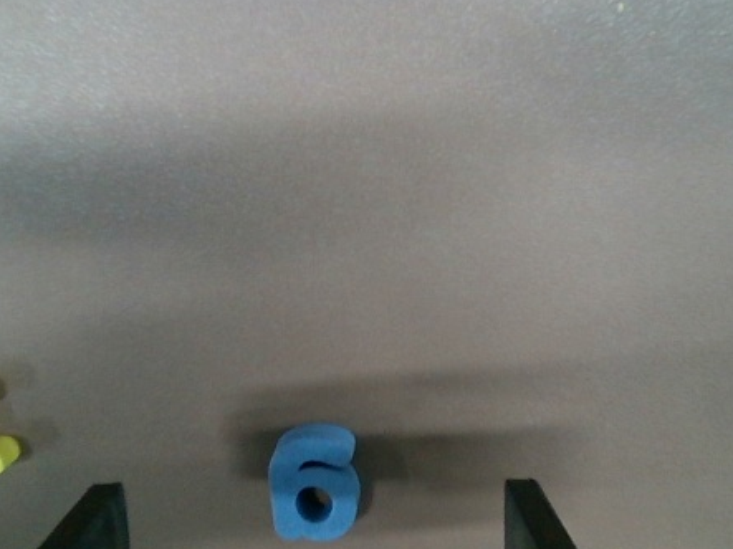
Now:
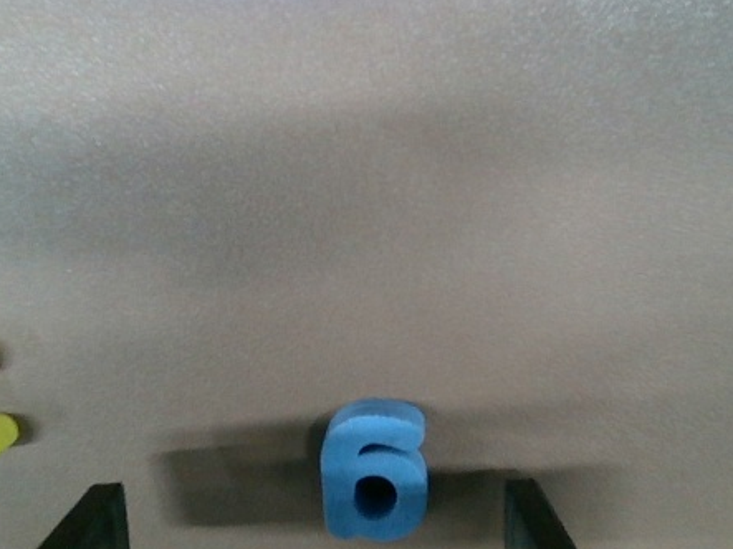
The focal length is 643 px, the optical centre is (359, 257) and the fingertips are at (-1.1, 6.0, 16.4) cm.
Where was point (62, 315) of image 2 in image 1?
[58, 347]
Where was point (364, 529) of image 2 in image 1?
[307, 531]
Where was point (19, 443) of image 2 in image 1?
[20, 460]
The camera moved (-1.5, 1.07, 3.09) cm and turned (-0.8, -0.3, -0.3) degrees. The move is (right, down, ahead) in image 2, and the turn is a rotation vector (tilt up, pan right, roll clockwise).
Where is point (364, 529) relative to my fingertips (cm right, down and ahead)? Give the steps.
Same point in image 1: (307, 531)
Lens distortion: small
With the camera's turn undone = (307, 531) rotated by (0.8, 0.3, 0.3) degrees = (309, 520)
Parallax in x = 309 - 364 = -55 px
Pixels from centre = 309 - 359 = -50 px
Depth = (focal length * move right - pixels from centre * move ahead) / parallax = (643 * (-1.5) - (-50) * 3.09) / (-55) = (-964.5 - (-154.5)) / (-55) = -810 / (-55) = 14.7 cm
Right of the camera = (x - centre x) * depth / focal length = (364 - 359) * 14.7 / 643 = 0.1 cm
Down from the camera = (y - centre y) * depth / focal length = (529 - 257) * 14.7 / 643 = 6.2 cm
From the fingertips = (right, down, depth) - fingertips = (0.1, 6.2, 14.7) - (-1.1, 6.0, 16.4) = (1.2, 0.2, -1.7) cm
Between the fingers? yes
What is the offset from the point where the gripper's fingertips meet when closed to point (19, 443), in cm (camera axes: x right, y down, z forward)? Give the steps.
Same point in image 1: (20, 460)
Lens distortion: small
With the camera's turn undone = (20, 460) rotated by (0.8, 0.3, 0.3) degrees = (25, 448)
Parallax in x = 25 - 19 = 6 px, too small to triangulate
Estimated depth ~ 15.8 cm
Right of the camera = (x - centre x) * depth / focal length = (19 - 359) * 15.8 / 643 = -8.4 cm
Down from the camera = (y - centre y) * depth / focal length = (443 - 257) * 15.8 / 643 = 4.6 cm
From the fingertips = (right, down, depth) - fingertips = (-8.4, 4.6, 15.8) - (-1.1, 6.0, 16.4) = (-7.3, -1.4, -0.6) cm
Between the fingers? no
